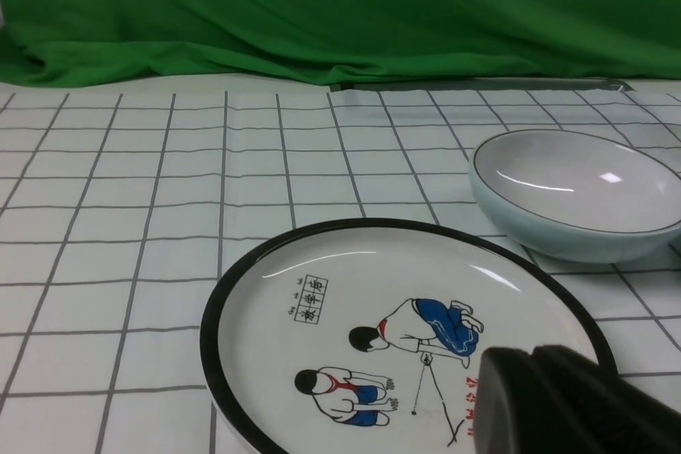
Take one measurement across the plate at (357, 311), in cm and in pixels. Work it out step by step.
True size ≈ 18.7 cm
Edge pixels: (200, 346), (608, 346)
Size in the image = 608 - 200 = 408 px
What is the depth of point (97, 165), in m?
0.452
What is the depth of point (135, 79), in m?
0.588
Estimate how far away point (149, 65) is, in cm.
58.9
